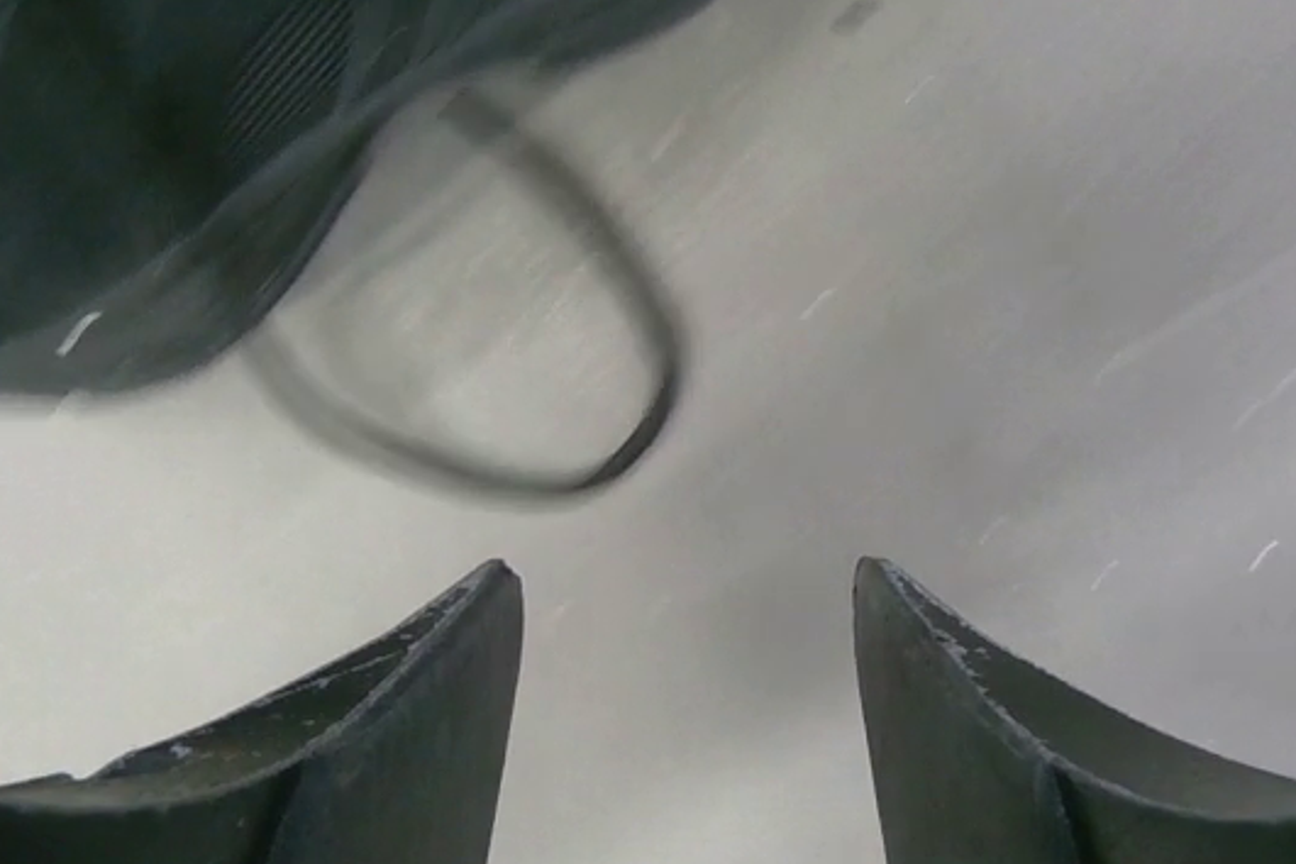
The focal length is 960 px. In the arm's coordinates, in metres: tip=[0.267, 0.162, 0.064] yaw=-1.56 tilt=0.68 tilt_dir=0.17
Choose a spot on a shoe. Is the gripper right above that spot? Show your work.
Shoe: at (176, 45)
Where the gripper would land: (720, 500)
Error right in the image ≈ -0.064 m
Error up in the image ≈ 0.077 m
Image right, in the arm's axes = (cos(yaw), sin(yaw)) = (cos(-1.56), sin(-1.56)) = (0.011, -1.000)
Image up, in the arm's axes = (-sin(yaw), cos(yaw)) = (1.000, 0.011)
Move = error right · image right + error up · image up = -0.064 · (0.011, -1.000) + 0.077 · (1.000, 0.011) = (0.076, 0.065) m
New position = tip + move = (0.267, 0.162) + (0.076, 0.065) = (0.343, 0.227) m
Length of the move = √(0.076² + 0.065²) = 0.100 m
Lined up (within 0.02 m)? 0.100 ≥ 0.02, so no
